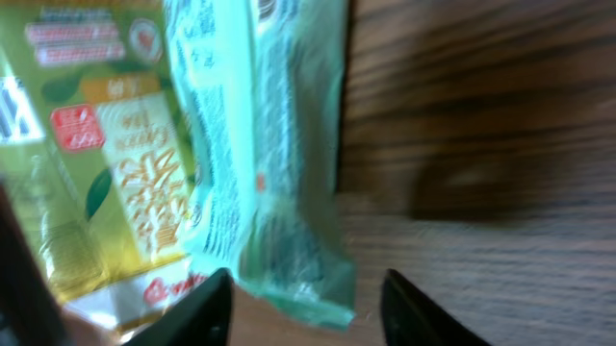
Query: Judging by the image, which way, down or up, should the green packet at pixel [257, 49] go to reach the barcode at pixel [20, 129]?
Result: down
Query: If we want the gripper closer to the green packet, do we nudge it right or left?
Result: left
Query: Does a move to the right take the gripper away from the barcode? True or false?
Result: true
